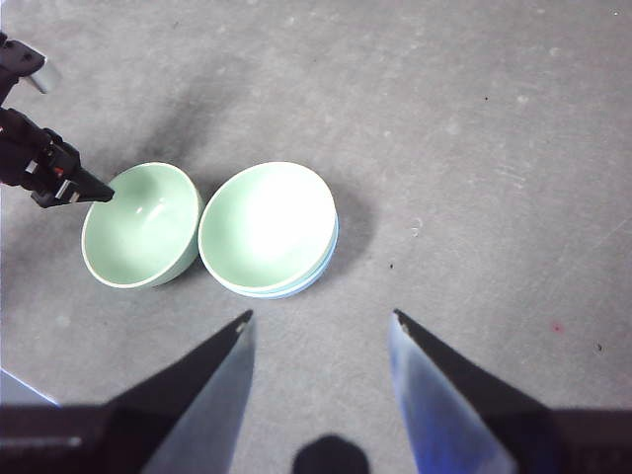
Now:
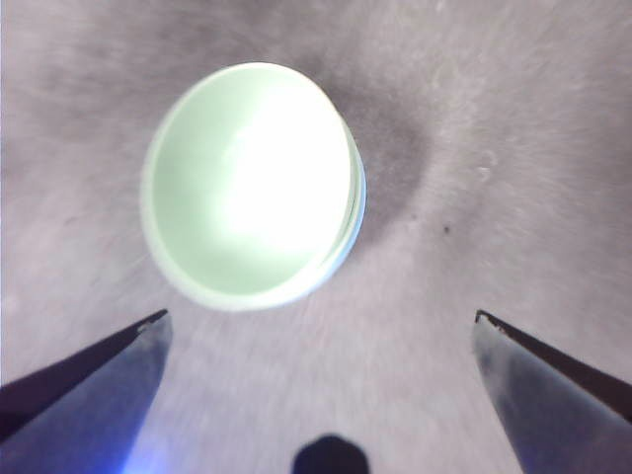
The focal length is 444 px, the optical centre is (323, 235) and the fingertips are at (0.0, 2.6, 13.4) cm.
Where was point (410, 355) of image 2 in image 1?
[366, 349]
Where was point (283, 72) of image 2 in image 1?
[299, 167]
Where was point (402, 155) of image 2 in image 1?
[362, 219]
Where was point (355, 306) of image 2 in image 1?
[329, 317]
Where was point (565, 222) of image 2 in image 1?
[467, 261]
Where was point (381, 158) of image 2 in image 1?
[348, 221]
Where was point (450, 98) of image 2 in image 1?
[393, 186]
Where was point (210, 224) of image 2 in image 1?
[234, 250]
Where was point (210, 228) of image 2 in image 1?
[234, 253]
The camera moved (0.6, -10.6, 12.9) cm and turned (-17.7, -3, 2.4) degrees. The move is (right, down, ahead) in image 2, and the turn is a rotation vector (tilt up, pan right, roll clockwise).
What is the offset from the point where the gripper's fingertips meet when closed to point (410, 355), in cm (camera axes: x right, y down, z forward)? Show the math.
Match in image 1: (366, 349)
Lens distortion: small
Without the rotation = (366, 349) rotated by (17.7, 3, -2.4) degrees = (390, 207)
Disparity in y = 207 − 355 = -148 px
Pixels from centre = 207 − 235 = -28 px
Depth = (focal length × move down − pixels from centre × move ahead) ÷ disparity = (444 × (-10.6) − (-28) × 12.9) ÷ (-148) = (-4706.4 − (-361.2)) ÷ (-148) = -4345.2 ÷ (-148) = 29.4 cm
Right of the camera = (x − centre x) × depth ÷ focal length = (410 − 323) × 29.4 ÷ 444 = 5.8 cm
Down from the camera = (y − centre y) × depth ÷ focal length = (355 − 235) × 29.4 ÷ 444 = 7.9 cm
Offset = (right, down, depth) − fingertips = (5.8, 7.9, 29.4) − (0.0, 2.6, 13.4) = (5.8, 5.3, 16.0) cm
Between the fingers? no
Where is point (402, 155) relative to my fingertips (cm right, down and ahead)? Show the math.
Match in image 1: (362, 219)
Lens distortion: small
Without the rotation = (362, 219) rotated by (17.7, 3, -2.4) degrees = (385, 73)
Disparity in y = 73 − 155 = -82 px
Pixels from centre = 73 − 235 = -162 px
Depth = (focal length × move down − pixels from centre × move ahead) ÷ disparity = (444 × (-10.6) − (-162) × 12.9) ÷ (-82) = (-4706.4 − (-2089.8)) ÷ (-82) = -2616.6 ÷ (-82) = 31.9 cm
Right of the camera = (x − centre x) × depth ÷ focal length = (402 − 323) × 31.9 ÷ 444 = 5.7 cm
Down from the camera = (y − centre y) × depth ÷ focal length = (155 − 235) × 31.9 ÷ 444 = -5.7 cm
Offset = (right, down, depth) − fingertips = (5.7, -5.7, 31.9) − (0.0, 2.6, 13.4) = (5.7, -8.3, 18.5) cm
Between the fingers? no
